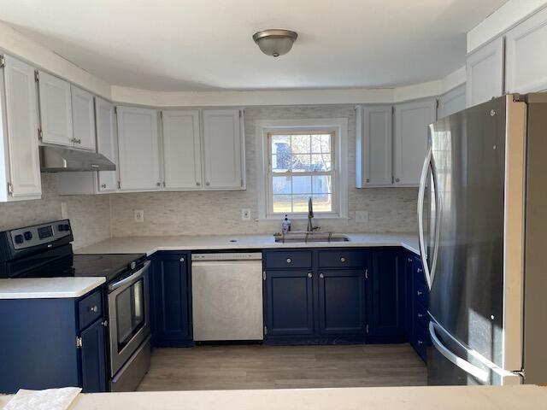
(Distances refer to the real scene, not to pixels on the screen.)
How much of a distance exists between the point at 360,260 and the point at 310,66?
165 cm

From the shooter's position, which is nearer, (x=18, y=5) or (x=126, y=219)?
(x=18, y=5)

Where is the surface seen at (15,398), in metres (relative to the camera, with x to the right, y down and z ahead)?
(-0.60, 0.45, 0.88)

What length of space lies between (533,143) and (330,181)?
249cm

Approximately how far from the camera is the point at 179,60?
8.72ft

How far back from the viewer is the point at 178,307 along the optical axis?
3.31m

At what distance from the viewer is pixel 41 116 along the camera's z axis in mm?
2316

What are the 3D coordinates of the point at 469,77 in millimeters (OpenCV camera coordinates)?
(1144, -745, 2223)

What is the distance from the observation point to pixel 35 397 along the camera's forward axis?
87 cm

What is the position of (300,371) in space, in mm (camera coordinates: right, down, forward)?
(207, 1276, 2926)

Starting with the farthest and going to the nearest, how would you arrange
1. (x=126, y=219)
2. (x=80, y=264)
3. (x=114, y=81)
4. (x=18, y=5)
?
(x=126, y=219)
(x=114, y=81)
(x=80, y=264)
(x=18, y=5)

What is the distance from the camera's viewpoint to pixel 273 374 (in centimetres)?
288

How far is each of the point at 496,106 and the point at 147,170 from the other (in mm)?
2803

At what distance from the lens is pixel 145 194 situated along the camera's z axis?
12.6 feet

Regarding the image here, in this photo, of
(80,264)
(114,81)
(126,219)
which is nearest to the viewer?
(80,264)

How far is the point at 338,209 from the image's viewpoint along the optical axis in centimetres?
389

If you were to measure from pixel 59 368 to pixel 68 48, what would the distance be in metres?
1.90

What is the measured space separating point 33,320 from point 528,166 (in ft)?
7.91

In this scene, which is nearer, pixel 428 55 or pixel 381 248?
pixel 428 55

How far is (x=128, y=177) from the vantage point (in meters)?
3.37

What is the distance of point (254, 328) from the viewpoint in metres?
3.34

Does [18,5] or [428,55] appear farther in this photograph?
[428,55]

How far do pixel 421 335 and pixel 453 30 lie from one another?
85.1 inches
